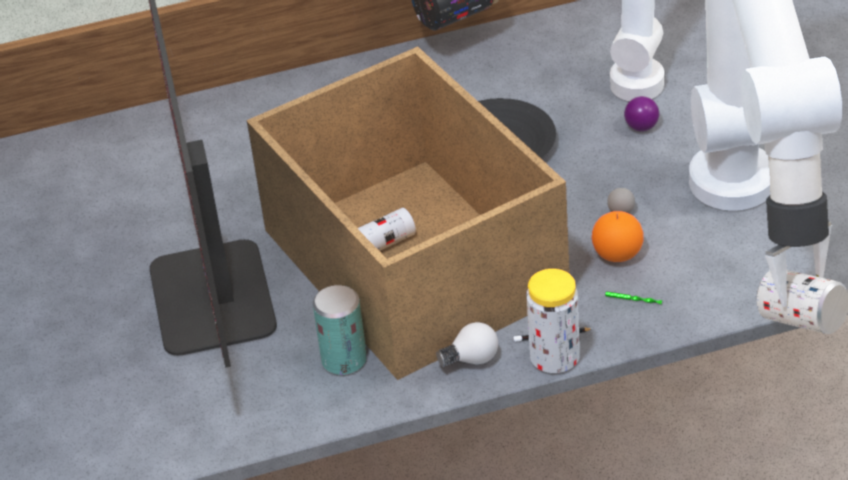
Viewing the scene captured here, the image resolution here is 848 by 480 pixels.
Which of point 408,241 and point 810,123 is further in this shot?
point 408,241

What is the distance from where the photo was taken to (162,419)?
2.873 metres

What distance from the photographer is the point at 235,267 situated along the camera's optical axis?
10.124ft

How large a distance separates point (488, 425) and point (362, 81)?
3.811ft

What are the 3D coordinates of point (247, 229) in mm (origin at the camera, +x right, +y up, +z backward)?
(-276, 16, -3164)

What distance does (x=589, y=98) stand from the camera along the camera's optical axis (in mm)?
3345

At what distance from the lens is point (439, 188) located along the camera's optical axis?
10.494 ft

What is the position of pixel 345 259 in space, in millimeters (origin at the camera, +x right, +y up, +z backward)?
(-111, -28, -2877)

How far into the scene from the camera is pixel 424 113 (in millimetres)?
3172

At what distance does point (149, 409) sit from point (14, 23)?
99.97 inches

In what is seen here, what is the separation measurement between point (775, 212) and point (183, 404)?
87.6 cm

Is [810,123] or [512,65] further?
[512,65]

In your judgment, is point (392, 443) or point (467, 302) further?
point (392, 443)

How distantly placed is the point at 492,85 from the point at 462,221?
1.140ft

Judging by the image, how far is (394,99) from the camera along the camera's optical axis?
3136 millimetres

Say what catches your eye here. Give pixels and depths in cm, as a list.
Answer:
- jar (553, 321): 280.7 cm
- bulb (470, 346): 286.9 cm

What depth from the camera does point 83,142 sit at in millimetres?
3359

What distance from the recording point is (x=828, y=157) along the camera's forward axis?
318.8 cm
